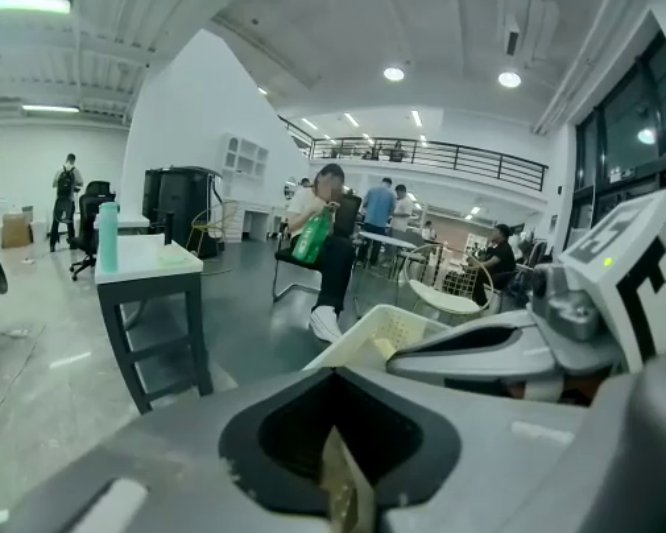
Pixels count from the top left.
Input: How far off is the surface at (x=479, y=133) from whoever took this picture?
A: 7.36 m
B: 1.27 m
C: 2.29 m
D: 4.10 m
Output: D
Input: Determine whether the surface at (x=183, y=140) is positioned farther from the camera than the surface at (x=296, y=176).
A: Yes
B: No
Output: B
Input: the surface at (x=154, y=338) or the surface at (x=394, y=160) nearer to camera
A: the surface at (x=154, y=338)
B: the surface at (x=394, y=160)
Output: A
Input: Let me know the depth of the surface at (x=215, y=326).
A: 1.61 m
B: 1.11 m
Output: B
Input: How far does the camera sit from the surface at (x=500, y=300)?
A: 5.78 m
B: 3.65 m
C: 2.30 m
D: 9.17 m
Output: C
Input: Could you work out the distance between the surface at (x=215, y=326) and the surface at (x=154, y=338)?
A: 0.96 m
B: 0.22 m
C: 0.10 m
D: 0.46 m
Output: D
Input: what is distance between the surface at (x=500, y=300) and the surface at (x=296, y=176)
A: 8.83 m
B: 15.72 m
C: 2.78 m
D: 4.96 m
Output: D
